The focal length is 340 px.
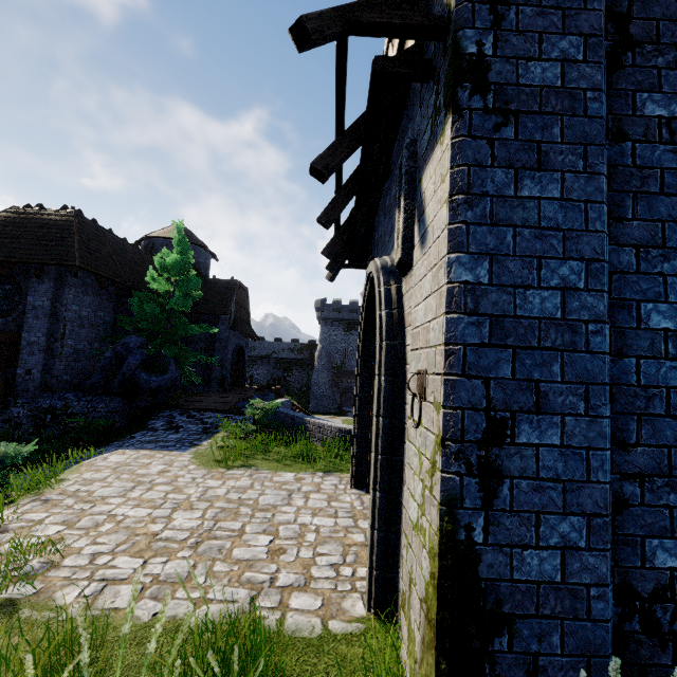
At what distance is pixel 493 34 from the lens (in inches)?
85.8

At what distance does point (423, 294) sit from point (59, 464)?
833cm

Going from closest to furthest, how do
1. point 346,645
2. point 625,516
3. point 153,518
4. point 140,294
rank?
point 625,516, point 346,645, point 153,518, point 140,294

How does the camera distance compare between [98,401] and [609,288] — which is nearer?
[609,288]

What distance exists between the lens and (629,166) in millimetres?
2336

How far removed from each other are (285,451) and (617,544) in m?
7.93

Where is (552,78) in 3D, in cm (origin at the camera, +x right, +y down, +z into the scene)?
(137, -166, 216)

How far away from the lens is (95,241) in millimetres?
16531

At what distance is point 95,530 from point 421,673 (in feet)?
14.6

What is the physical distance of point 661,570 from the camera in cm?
211

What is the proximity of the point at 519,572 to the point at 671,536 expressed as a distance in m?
1.10

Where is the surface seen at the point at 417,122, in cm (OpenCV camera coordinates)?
(81, -221, 346)

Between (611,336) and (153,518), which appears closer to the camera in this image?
(611,336)

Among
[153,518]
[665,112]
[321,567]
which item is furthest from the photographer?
[153,518]

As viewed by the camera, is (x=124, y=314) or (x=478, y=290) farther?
(x=124, y=314)

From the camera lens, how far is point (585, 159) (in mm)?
2113

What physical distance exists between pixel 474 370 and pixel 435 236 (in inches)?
39.1

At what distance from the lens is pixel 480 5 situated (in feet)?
7.20

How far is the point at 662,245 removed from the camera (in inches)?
90.1

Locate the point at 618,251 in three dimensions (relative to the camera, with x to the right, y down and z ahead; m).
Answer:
(1.89, -0.59, 2.28)

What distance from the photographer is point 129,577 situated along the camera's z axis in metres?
3.59

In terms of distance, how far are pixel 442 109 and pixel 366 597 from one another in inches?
167

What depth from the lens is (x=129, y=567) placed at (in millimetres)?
3746
